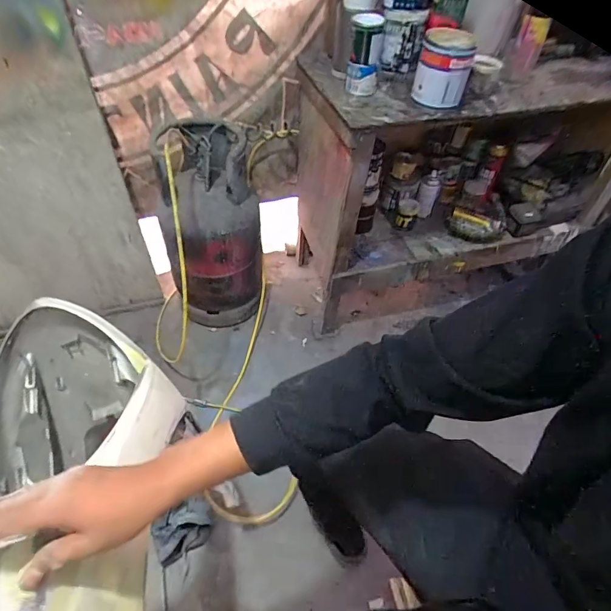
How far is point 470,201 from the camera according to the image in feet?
4.558

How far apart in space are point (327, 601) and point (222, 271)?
2.846 ft

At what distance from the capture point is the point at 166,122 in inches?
46.90

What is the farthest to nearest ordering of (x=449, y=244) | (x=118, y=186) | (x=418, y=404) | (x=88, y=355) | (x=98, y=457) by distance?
(x=449, y=244) → (x=118, y=186) → (x=88, y=355) → (x=98, y=457) → (x=418, y=404)

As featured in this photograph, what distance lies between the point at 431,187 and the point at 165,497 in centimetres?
126.2

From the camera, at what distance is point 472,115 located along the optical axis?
986 mm

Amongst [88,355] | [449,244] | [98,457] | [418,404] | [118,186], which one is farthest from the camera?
[449,244]

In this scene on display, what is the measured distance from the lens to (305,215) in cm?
138.6

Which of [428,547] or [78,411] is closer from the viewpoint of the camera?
[428,547]

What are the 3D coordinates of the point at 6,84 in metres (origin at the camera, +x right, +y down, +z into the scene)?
(-0.681, -0.504, 0.937)

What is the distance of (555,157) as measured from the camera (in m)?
1.389

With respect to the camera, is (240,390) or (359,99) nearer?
(359,99)

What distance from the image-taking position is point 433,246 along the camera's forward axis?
50.77 inches

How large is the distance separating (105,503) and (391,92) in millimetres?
1038

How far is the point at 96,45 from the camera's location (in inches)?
40.14

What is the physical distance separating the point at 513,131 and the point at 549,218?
0.317m

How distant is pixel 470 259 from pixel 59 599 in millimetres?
1300

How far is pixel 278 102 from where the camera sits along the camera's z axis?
1219mm

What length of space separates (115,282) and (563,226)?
1.535m

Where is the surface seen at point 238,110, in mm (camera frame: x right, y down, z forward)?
(-198, -577, 1212)

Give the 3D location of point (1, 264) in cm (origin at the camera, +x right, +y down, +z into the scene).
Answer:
(-91.1, -12.3, 123.0)

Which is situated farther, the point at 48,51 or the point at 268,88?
the point at 268,88

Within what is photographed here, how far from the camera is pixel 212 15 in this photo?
3.328ft
